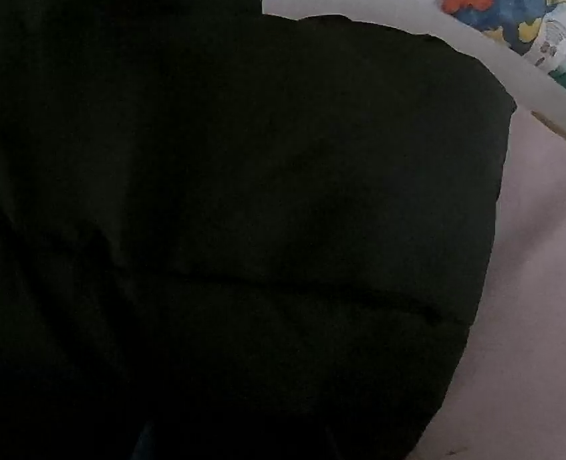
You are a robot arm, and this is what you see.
* **the jacket near (83, 204) to the point at (263, 158) straight line:** 6 centimetres.
* **the point at (546, 142) compared to the jacket near (83, 204), nearer:** The jacket near (83, 204).
* **more distant of the point at (63, 155) / the point at (552, 147):** The point at (552, 147).
* **the point at (263, 158) distance from viewpoint:** 14 centimetres.
* **front-most of the point at (345, 241), the point at (525, 149):** The point at (345, 241).
* **depth reading for the point at (313, 333):** 12 centimetres.
